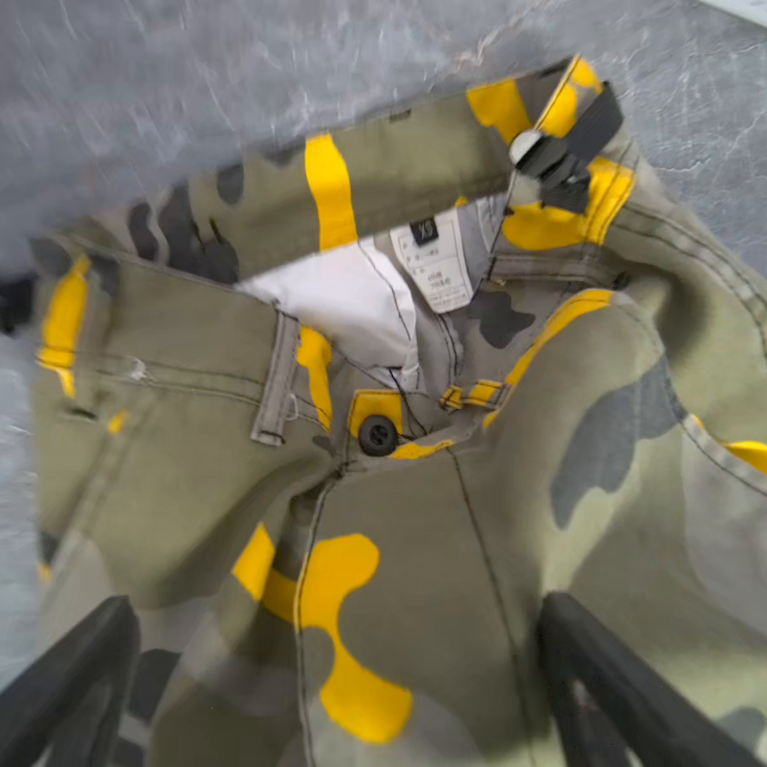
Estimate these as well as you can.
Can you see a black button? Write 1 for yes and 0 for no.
1
